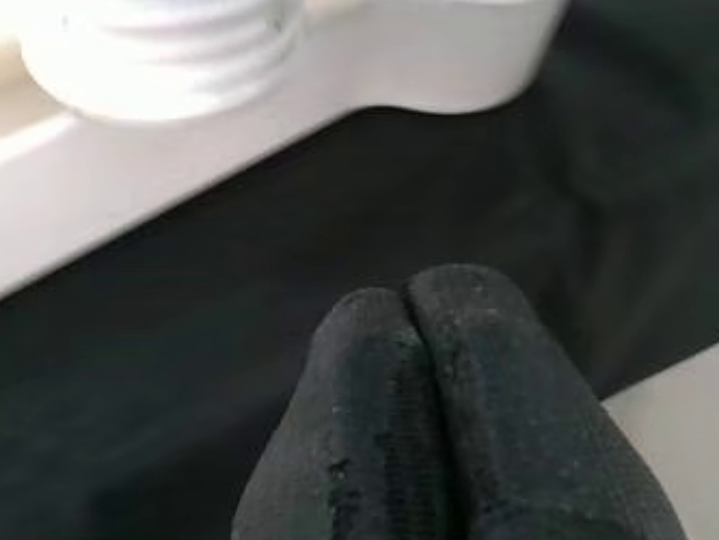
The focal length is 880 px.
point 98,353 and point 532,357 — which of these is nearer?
point 532,357

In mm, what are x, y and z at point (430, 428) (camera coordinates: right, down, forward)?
(6, 13, 72)

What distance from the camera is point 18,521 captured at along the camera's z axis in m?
0.181

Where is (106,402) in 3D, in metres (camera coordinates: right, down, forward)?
(-0.054, 0.028, 0.191)

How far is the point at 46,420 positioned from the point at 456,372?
13.6 cm

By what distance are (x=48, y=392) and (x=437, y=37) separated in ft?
0.422

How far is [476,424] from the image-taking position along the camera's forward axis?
6.9 centimetres

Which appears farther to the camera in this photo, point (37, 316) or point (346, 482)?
point (37, 316)

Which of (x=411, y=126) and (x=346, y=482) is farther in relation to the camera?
(x=411, y=126)

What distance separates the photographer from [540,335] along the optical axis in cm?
8.3

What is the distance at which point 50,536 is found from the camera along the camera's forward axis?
183mm

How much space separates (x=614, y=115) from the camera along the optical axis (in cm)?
25.9

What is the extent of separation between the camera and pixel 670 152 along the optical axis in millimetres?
256

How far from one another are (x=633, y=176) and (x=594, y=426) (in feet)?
0.633

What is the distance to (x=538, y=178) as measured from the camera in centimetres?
24.4

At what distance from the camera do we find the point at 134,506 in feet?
0.618

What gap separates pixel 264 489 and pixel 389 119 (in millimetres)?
186
